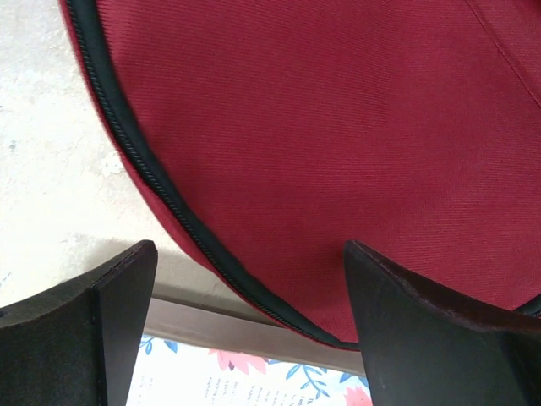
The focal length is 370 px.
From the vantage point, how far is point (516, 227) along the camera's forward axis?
186mm

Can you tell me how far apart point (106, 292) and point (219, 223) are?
68 mm

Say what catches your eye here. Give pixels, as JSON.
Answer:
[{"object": "black zipper", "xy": [140, 160]}]

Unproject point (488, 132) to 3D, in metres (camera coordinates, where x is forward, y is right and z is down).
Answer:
(0.186, 0.108, -0.035)

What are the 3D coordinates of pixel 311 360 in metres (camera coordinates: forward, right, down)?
(0.196, 0.022, 0.085)

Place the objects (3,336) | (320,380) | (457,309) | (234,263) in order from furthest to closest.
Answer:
1. (320,380)
2. (234,263)
3. (457,309)
4. (3,336)

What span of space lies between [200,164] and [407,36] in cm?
11.4

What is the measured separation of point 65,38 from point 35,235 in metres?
0.116

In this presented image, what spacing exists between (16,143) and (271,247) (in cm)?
16.2

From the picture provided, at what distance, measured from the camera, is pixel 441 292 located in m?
0.093

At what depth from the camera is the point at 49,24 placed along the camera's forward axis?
192mm

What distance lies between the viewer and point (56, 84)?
0.653 ft

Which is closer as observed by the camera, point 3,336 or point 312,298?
point 3,336

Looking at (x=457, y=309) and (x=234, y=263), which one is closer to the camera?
(x=457, y=309)

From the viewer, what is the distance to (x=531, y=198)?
0.187 metres

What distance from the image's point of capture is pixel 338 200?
0.560ft

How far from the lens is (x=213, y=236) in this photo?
14.7cm

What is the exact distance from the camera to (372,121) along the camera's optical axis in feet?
0.565
